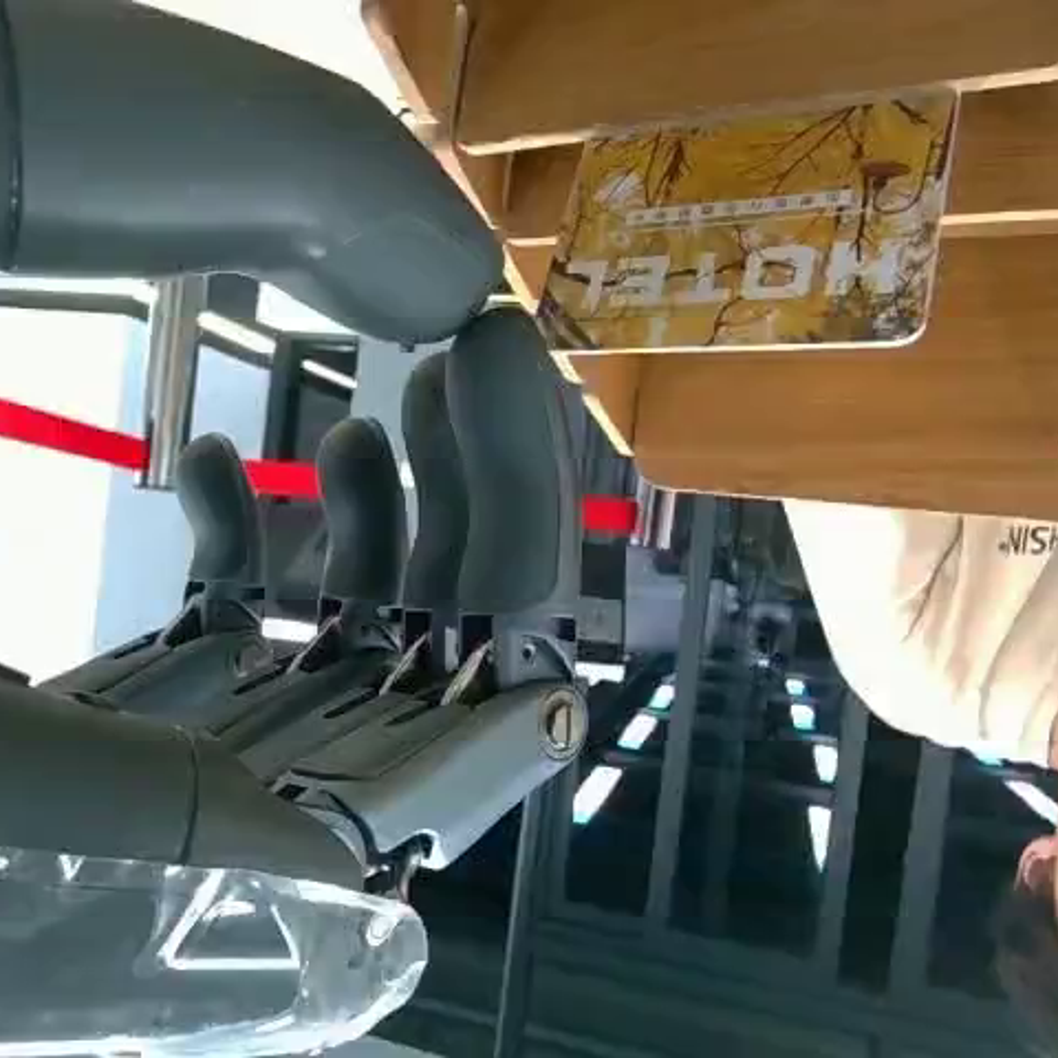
> What width must the gripper clear to close on the card?
A: 5.3 cm
B: 24.8 cm
C: 11.5 cm
A
> what depth is the card at
A: 13.2 cm
B: 6.5 cm
A
